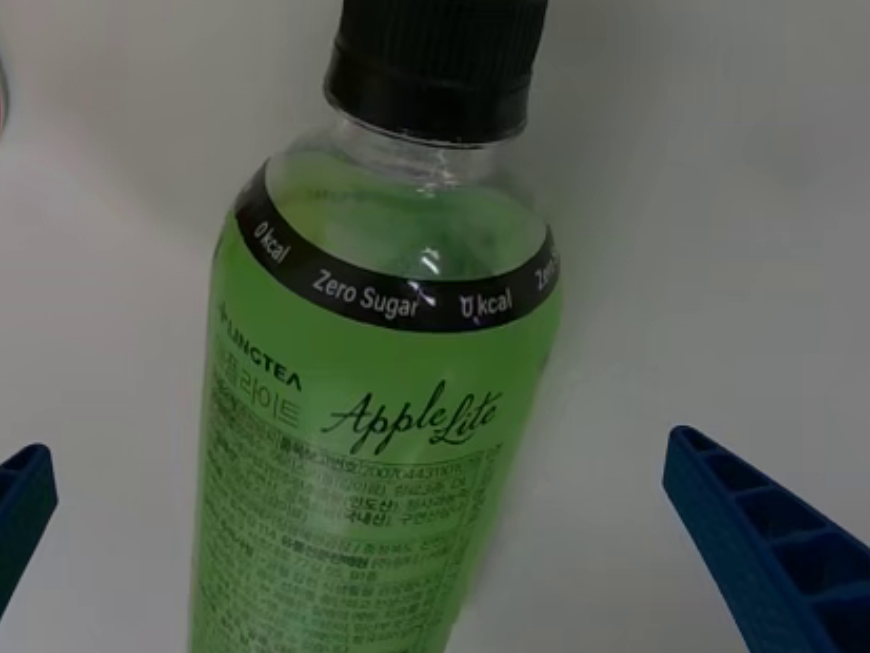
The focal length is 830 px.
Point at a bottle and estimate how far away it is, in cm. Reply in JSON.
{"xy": [380, 333], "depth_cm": 12.3}
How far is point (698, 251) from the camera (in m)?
0.158
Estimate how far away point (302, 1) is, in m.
0.168
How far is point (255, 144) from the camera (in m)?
0.189
